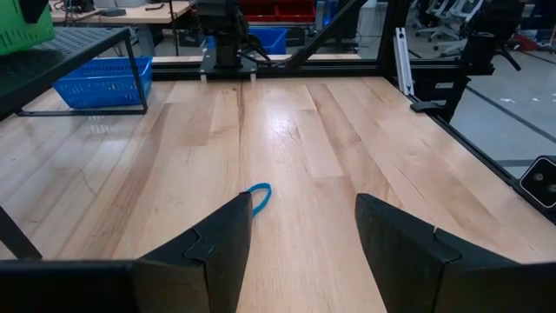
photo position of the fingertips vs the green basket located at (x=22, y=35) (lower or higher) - lower
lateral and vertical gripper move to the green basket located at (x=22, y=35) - left by 269 millimeters and up by 77 millimeters
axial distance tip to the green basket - 207 millimeters
